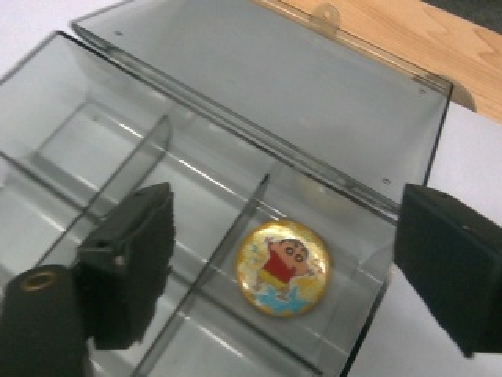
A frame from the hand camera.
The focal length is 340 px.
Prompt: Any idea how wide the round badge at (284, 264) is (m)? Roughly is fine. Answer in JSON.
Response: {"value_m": 0.04}

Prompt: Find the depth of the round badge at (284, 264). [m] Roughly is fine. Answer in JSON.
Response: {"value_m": 0.16}

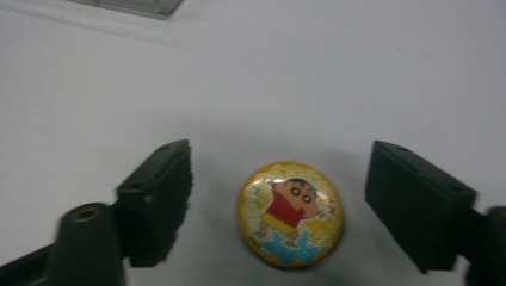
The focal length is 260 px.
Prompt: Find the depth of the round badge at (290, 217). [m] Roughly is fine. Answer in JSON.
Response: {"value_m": 0.11}

